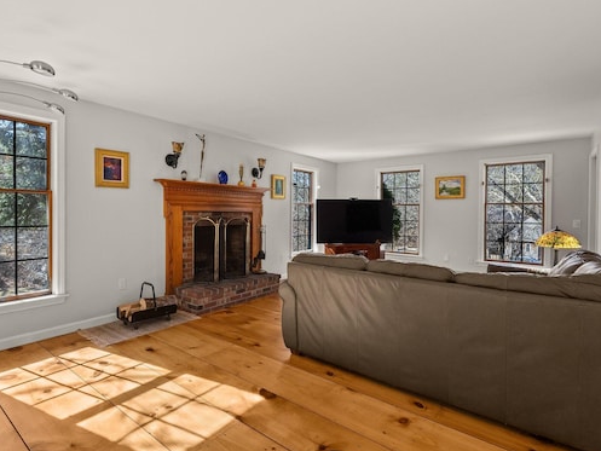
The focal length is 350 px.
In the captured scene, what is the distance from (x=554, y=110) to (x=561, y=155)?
6.26 ft

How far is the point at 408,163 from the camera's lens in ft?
22.8

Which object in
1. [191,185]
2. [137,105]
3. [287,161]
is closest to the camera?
[137,105]

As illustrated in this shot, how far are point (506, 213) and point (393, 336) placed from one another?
4.61 m

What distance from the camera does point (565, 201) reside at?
548 centimetres

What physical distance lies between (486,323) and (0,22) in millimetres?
3449

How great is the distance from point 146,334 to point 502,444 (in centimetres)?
304

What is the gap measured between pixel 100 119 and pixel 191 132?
121cm

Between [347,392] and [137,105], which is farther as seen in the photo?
[137,105]

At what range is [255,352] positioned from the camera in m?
3.09

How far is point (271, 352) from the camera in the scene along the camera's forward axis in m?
3.09

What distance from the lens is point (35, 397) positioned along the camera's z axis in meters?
2.29

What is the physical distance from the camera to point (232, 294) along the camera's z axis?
461 centimetres

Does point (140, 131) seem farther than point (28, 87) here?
Yes

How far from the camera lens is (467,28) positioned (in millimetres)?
2201

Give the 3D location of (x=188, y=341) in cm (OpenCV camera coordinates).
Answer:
(-108, 110, 330)

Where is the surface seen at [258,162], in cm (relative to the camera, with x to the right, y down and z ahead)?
(-71, -105, 572)

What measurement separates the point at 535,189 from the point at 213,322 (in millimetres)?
5336

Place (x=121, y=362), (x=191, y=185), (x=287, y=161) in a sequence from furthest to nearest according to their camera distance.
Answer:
(x=287, y=161)
(x=191, y=185)
(x=121, y=362)

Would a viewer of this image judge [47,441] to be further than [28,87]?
No

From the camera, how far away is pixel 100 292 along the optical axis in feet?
12.3

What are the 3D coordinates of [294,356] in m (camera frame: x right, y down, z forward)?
(-0.06, 1.12, 3.03)

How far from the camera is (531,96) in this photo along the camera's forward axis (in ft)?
11.4
